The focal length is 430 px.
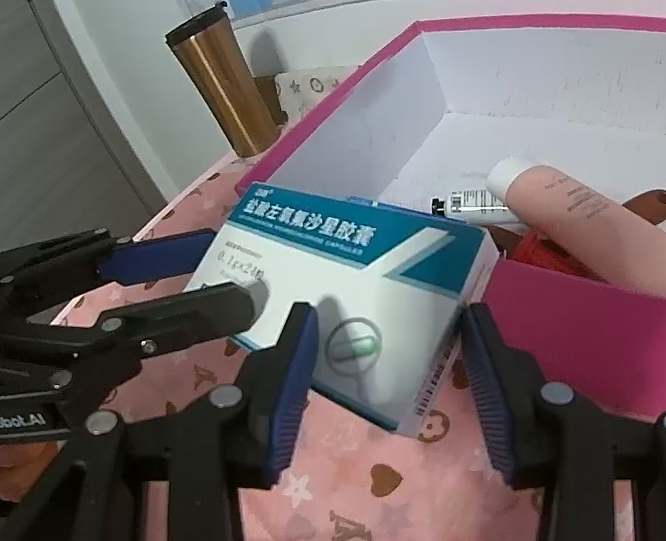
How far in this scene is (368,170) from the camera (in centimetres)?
34.5

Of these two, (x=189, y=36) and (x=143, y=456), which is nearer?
(x=143, y=456)

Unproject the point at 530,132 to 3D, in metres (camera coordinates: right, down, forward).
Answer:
(0.173, -0.119, 0.330)

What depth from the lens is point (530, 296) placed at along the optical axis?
14.7cm

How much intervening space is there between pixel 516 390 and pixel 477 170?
288mm

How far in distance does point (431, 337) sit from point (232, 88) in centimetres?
45.6

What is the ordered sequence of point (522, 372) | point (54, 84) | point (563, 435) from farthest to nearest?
point (54, 84)
point (522, 372)
point (563, 435)

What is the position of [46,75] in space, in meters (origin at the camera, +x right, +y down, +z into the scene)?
(-0.941, -0.562, 1.026)

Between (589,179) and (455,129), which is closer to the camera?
(589,179)

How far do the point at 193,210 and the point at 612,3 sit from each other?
477mm

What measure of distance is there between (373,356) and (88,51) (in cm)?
144.6

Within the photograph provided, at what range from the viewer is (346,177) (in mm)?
328

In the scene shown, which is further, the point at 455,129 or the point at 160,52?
the point at 160,52

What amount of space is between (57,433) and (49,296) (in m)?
0.09

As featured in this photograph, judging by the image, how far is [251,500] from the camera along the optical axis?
0.23m

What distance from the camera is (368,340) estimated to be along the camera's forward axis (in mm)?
124

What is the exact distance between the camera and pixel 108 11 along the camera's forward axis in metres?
0.85

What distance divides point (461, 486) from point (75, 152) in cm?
143.5

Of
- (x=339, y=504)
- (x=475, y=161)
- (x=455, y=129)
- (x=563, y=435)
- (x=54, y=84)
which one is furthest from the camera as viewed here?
(x=54, y=84)

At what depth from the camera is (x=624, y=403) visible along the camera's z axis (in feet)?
0.55

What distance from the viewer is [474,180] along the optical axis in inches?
12.84

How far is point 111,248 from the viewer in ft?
0.58

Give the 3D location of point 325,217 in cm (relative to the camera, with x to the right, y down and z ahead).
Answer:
(-0.3, -1.9, 15.1)
